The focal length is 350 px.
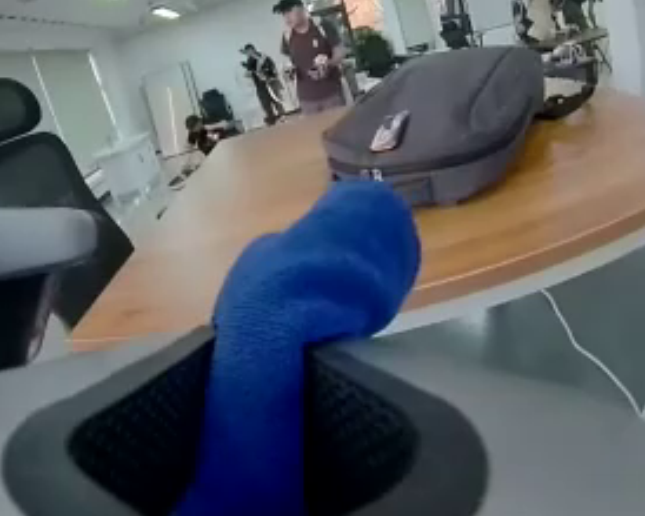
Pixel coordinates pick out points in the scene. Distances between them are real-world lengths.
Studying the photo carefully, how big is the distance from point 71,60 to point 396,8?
5.040 m

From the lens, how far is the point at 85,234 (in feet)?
0.435

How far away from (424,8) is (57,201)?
5.631 m

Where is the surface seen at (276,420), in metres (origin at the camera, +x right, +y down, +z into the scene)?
(-0.012, 0.047, 0.102)

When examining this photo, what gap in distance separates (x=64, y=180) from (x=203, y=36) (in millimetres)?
4775

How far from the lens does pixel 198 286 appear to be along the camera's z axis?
43.2 cm

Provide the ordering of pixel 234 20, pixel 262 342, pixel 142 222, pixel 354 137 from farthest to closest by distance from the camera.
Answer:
pixel 234 20, pixel 142 222, pixel 354 137, pixel 262 342

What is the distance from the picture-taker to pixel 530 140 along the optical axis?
55.7 cm

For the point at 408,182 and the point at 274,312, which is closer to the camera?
the point at 274,312

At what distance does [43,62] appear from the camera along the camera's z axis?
3.426m

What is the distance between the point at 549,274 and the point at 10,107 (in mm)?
1158

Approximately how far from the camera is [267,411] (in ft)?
0.332

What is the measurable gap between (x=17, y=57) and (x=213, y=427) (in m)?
5.574

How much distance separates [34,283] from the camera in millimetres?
129

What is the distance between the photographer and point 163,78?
4.445 m

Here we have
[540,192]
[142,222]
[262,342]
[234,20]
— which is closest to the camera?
[262,342]

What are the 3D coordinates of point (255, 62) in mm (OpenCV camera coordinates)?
(-933, -2888, 4681)

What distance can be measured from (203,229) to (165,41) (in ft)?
17.629

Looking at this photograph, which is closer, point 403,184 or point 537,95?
point 403,184

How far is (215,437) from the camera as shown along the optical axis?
0.330 ft

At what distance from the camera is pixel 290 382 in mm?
102

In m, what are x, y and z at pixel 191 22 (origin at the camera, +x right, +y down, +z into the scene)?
(-1.880, -3.476, 4.260)
